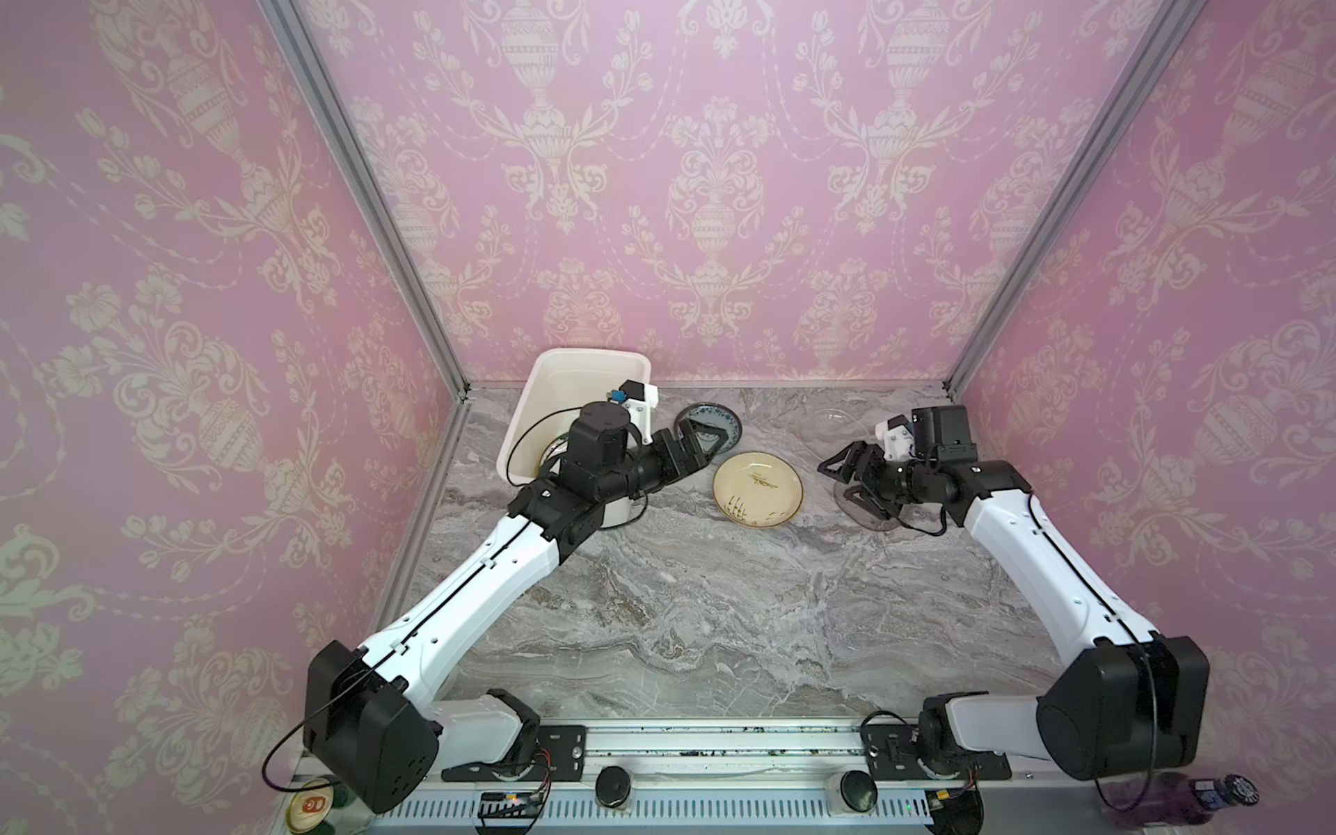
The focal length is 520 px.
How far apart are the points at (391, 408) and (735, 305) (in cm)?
72.4
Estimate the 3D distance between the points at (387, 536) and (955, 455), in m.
0.974
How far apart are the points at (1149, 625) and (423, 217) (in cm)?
115.5
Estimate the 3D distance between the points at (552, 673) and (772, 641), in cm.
36.2
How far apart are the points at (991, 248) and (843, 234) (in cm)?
29.7
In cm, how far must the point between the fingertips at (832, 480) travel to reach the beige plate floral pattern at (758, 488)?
23.5
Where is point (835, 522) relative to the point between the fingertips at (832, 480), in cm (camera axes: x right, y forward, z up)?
5.6, 17.2, -9.7
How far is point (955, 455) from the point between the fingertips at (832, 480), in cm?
22.0
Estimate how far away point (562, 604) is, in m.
0.902
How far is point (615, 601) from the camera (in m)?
0.905
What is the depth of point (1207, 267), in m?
0.685
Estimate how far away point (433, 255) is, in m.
1.009
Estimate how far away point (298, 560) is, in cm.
75.9
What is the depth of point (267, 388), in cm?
69.6
